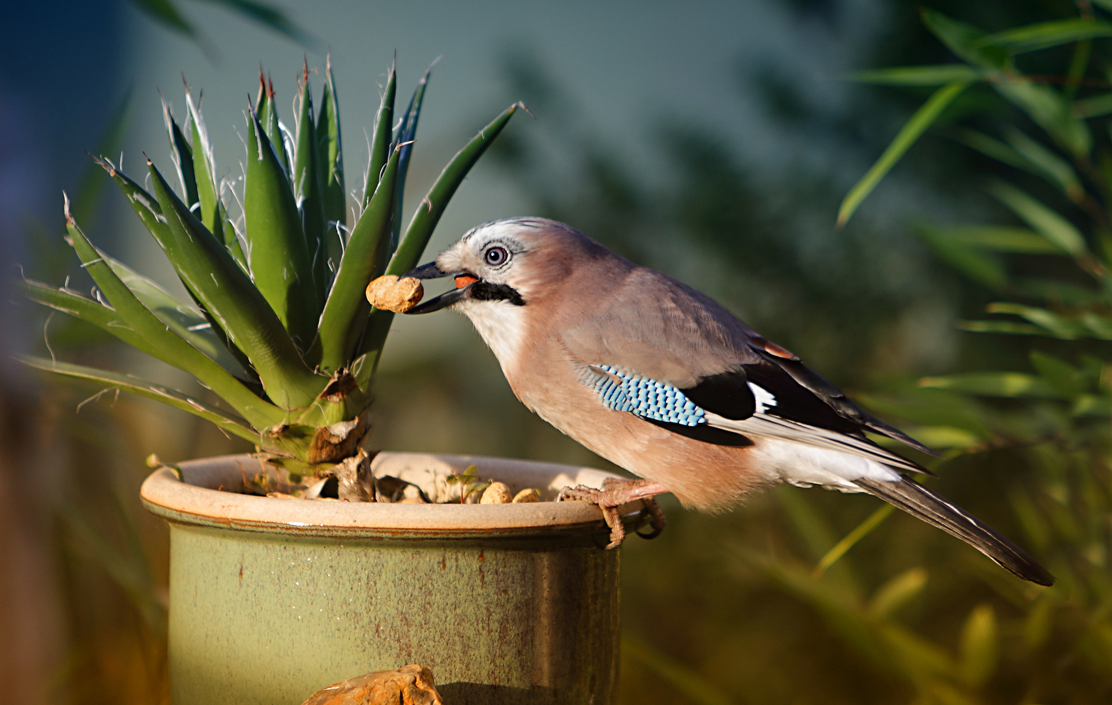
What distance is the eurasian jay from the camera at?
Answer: 48.3cm.
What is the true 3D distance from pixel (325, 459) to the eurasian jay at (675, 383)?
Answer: 15.7cm.
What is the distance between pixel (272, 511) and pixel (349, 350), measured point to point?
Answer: 8.6cm.
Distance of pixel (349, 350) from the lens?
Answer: 46.0cm.
